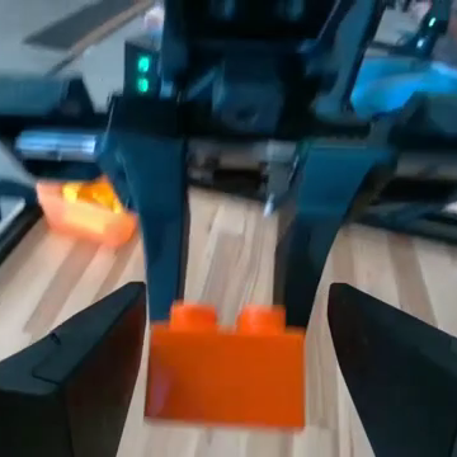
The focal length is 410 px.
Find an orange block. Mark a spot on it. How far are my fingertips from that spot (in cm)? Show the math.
Where the fingertips would meet: pixel (245, 304), depth ≈ 11.0 cm
Orange block: pixel (225, 373), depth ≈ 8.9 cm
Forward = object depth - fingertip depth = 8.9 - 11.0 = -2.1 cm
Right of the fingertips ≈ -0.6 cm
Down from the fingertips ≈ 1.1 cm
Total distance = √(forward² + right² + down²) = √((-2.1)² + (-0.6)² + 1.1²) = 2.4 cm
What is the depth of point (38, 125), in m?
0.150
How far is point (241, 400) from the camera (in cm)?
8.8
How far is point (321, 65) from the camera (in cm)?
14.7
